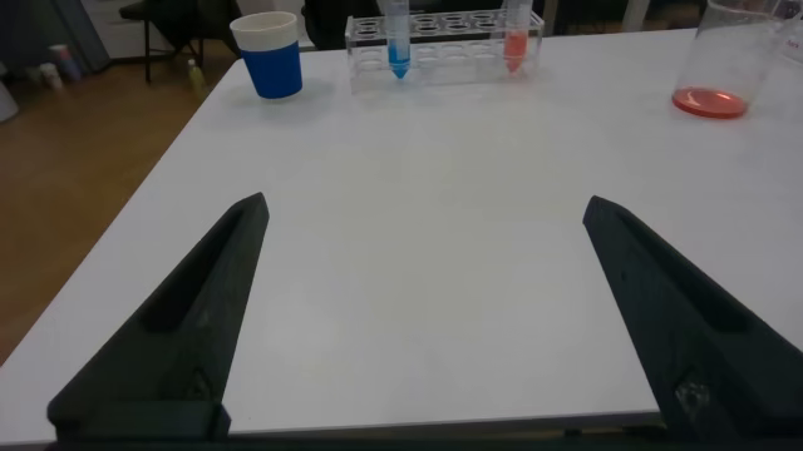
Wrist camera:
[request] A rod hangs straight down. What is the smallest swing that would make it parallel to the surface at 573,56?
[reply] 90°.
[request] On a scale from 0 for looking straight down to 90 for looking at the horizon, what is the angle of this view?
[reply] 47°.
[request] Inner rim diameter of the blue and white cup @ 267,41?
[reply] 3 in.
